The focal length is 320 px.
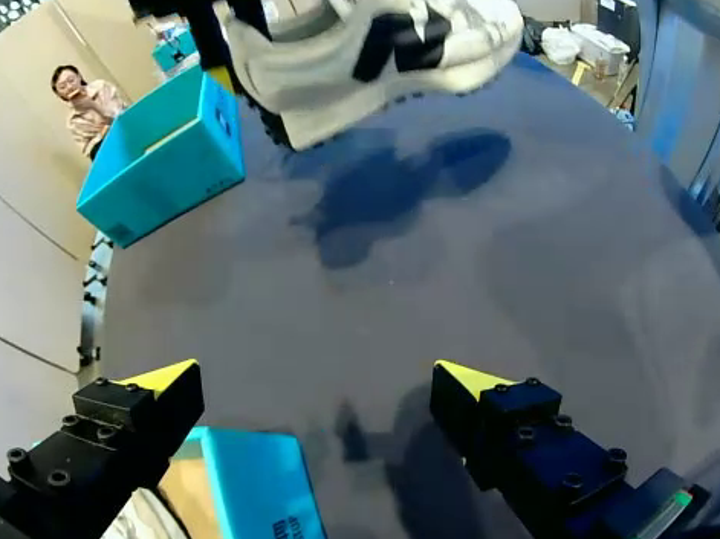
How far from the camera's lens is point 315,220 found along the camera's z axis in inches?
16.79

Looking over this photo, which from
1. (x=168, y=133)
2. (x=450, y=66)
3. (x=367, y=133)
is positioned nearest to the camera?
(x=450, y=66)

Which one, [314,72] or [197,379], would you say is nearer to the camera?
[197,379]

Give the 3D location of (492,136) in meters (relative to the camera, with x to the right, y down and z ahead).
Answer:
(0.204, -0.191, 0.424)

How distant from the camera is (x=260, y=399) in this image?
0.323 metres

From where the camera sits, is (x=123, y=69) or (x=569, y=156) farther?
(x=123, y=69)

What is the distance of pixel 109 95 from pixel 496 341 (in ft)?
7.006

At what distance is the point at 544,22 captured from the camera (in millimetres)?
1766

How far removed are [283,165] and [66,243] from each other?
6.726 ft

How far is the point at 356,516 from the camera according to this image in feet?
0.797

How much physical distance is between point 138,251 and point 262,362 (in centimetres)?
36.6

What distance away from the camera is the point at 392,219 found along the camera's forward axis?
0.398 meters

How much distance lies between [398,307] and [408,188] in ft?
0.541

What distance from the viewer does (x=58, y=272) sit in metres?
1.343

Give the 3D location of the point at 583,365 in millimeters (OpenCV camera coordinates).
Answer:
(227, 100, 259)

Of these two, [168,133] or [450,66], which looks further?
[168,133]

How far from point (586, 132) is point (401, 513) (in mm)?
558

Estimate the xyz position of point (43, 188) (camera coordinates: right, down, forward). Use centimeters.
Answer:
(-207.7, -49.7, 131.2)

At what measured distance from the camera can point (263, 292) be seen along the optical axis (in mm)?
391

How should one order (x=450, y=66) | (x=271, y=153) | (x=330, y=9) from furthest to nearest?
(x=271, y=153), (x=450, y=66), (x=330, y=9)

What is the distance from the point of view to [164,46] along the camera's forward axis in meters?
1.235

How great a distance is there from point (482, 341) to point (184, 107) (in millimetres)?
820

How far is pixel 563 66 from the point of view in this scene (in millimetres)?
1632
